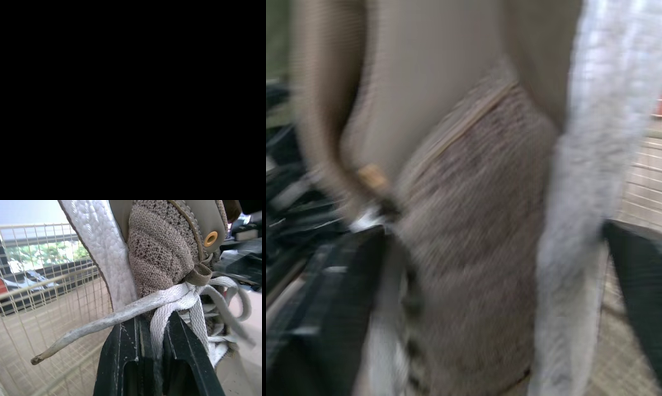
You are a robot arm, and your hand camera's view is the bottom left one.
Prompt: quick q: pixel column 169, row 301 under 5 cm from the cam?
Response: no

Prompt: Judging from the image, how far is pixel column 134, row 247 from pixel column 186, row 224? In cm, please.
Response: around 3 cm

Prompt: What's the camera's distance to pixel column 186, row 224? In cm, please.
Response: around 8 cm

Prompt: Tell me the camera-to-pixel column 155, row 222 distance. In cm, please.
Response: around 8 cm

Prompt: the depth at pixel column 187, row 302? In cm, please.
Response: around 8 cm

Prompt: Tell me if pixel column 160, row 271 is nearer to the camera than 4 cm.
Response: no

